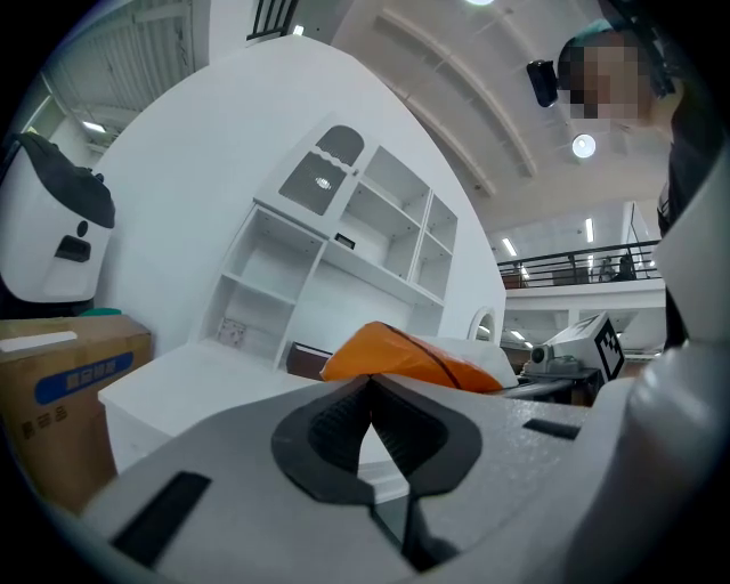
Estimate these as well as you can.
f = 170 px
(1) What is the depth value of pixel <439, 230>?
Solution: 110.1 cm
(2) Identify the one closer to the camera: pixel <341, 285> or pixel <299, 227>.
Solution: Pixel <299, 227>
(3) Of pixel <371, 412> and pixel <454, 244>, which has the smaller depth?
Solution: Pixel <371, 412>
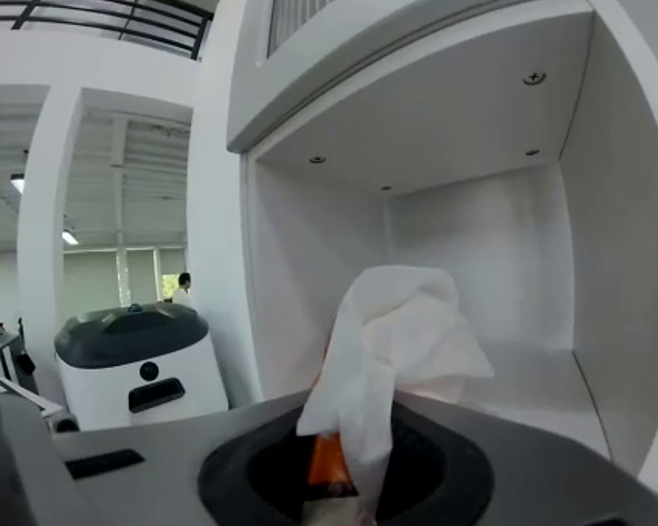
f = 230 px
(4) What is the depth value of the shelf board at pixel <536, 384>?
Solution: 22.2 cm
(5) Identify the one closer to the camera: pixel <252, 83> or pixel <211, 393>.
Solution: Pixel <252, 83>
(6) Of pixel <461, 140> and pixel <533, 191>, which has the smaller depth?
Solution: Pixel <461, 140>
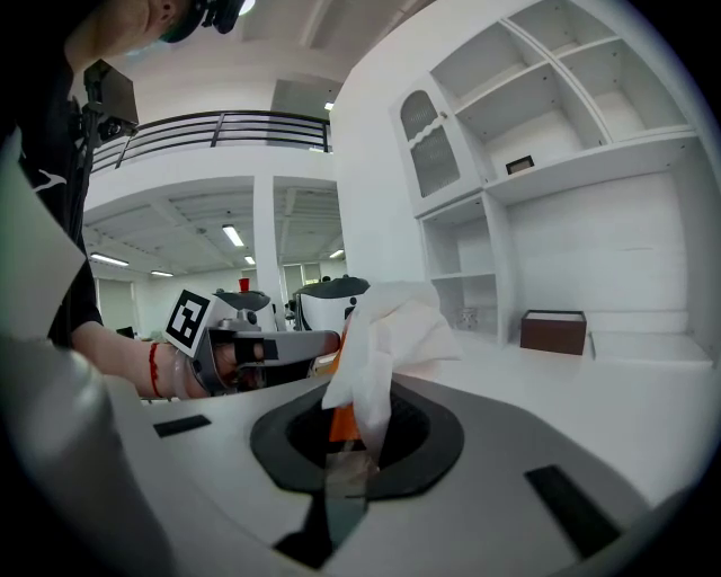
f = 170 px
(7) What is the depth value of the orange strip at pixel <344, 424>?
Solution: 7.9 cm
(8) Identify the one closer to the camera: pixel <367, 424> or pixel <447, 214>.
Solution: Pixel <367, 424>
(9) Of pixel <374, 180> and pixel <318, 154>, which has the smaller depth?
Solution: Pixel <374, 180>
